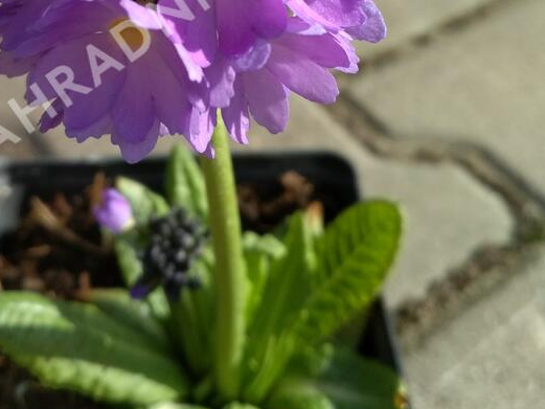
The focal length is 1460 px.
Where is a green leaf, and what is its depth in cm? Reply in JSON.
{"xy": [81, 349], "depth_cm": 27.2}
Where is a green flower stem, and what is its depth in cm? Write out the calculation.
Position in the image: (226, 264)
Edges: (220, 113), (232, 398)
Apparent span = √((232 - 220)² + (398 - 113)²) = 285 px
Real span ≈ 4.9 cm
Depth = focal length · real span / apparent span = 1460 · 4.9 / 285 = 25.1 cm
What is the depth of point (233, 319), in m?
0.261
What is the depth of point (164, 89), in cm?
21.0
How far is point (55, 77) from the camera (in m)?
0.212
